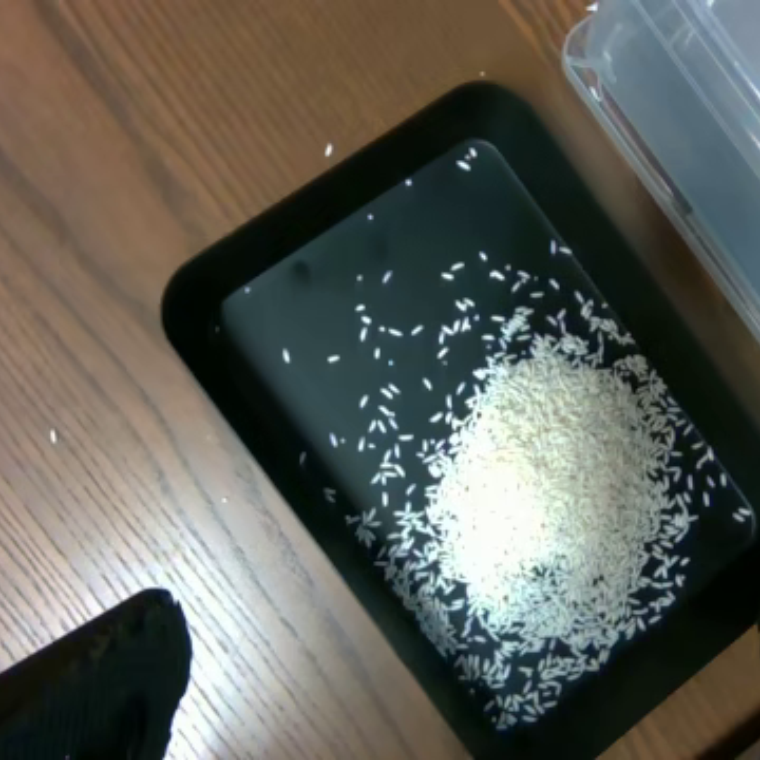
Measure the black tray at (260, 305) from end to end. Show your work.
Physical span ≈ 29.2 cm
Opposite edges: (317, 179), (678, 685)
Apparent span = √((678 - 317)² + (685 - 179)²) = 622 px
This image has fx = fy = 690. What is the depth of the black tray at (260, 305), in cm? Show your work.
Distance from the camera = focal length × physical span / apparent span = 690 × 29.2 / 622 = 32.4 cm
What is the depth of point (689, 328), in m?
0.32
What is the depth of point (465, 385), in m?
0.33
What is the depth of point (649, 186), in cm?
34.8
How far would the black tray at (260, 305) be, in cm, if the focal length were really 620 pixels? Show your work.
Distance from the camera = focal length × physical span / apparent span = 620 × 29.2 / 622 = 29.1 cm
